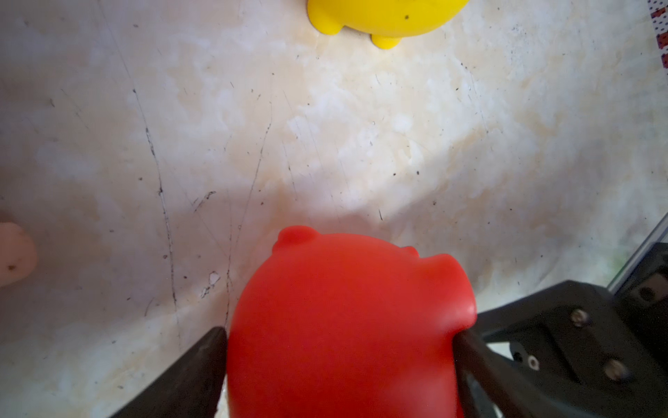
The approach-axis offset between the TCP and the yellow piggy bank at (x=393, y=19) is 10.7 cm.
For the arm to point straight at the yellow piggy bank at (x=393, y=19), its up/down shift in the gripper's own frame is 11.8 cm up.
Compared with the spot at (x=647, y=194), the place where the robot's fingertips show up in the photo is lower.
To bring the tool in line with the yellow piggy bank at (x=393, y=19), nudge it right.
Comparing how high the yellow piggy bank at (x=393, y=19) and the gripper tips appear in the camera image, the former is higher.
